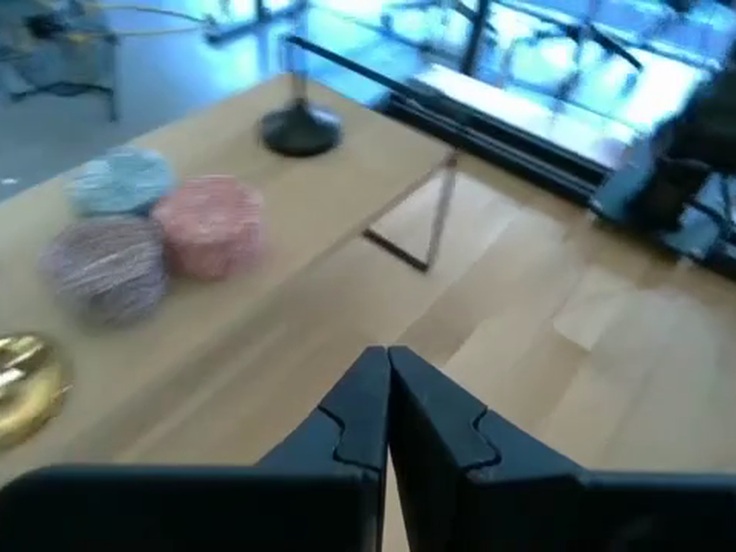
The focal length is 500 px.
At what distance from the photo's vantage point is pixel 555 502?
38mm

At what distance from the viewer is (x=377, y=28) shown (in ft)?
9.46

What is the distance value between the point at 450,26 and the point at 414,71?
52.8 centimetres

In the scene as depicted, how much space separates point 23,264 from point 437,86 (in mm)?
654

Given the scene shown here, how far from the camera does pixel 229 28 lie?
107.29 inches

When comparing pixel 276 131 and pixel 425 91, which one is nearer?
pixel 276 131

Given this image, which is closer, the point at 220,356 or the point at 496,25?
the point at 220,356

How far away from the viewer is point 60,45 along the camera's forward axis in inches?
77.97

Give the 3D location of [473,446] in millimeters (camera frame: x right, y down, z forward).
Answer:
(13, 22, 64)

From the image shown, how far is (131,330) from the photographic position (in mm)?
272

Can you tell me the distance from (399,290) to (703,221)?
0.35 m

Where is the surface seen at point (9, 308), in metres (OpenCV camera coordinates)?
(-0.209, 0.019, 0.275)

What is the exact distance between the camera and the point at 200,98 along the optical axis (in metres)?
2.26

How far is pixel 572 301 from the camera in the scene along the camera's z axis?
514mm

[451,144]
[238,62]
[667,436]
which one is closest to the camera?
[667,436]

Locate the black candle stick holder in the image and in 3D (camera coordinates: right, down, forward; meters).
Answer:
(304,132), at (-0.052, -0.114, 0.395)

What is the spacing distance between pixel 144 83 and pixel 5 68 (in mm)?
604

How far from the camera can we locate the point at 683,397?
45.0 centimetres
